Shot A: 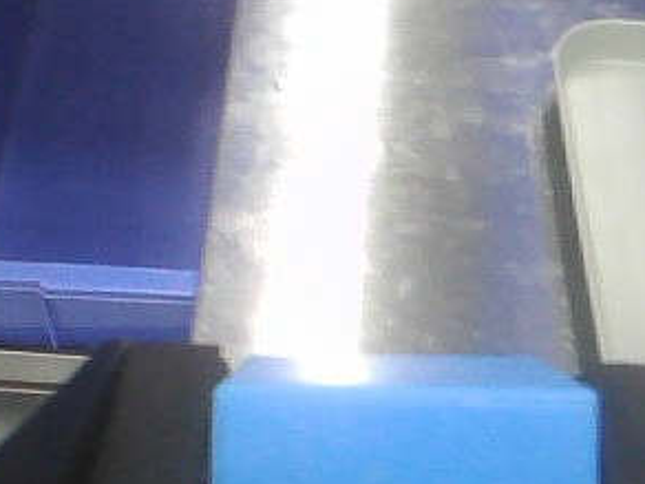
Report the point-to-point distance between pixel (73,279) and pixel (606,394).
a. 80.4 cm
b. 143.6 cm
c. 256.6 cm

a. 80.4 cm

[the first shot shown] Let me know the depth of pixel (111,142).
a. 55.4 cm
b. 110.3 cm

b. 110.3 cm

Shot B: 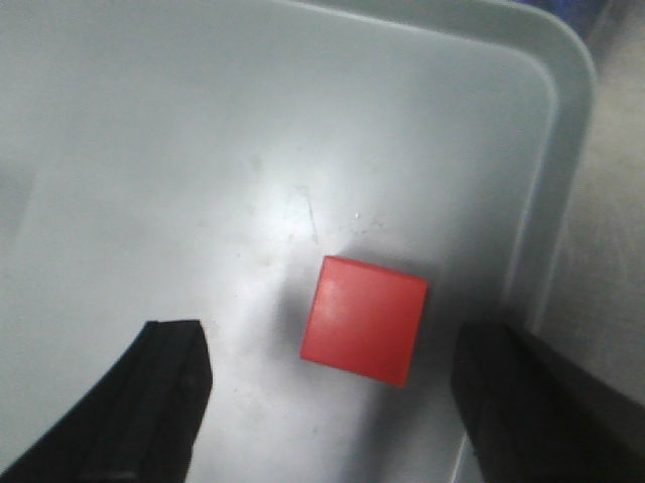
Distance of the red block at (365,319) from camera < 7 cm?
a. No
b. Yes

a. No

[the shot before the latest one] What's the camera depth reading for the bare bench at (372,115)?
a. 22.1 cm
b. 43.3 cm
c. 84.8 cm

b. 43.3 cm

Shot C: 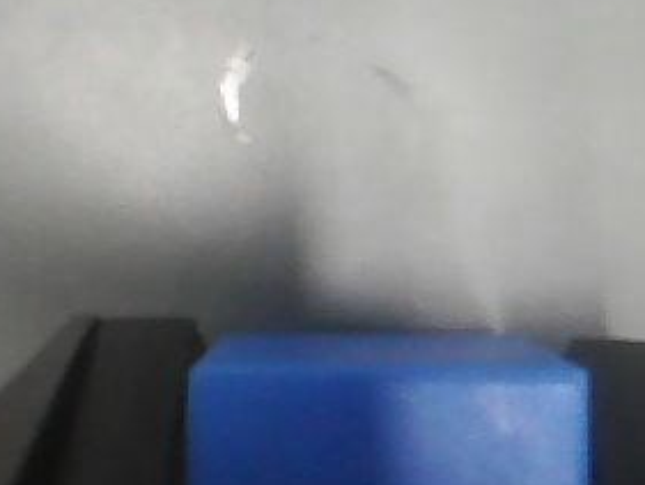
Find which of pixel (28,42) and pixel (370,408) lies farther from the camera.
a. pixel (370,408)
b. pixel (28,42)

b. pixel (28,42)

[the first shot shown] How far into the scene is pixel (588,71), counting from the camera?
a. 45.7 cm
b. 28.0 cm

a. 45.7 cm

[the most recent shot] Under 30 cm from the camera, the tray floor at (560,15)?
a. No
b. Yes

b. Yes

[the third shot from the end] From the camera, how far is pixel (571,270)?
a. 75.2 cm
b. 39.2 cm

b. 39.2 cm

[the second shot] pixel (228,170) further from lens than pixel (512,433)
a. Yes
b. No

a. Yes

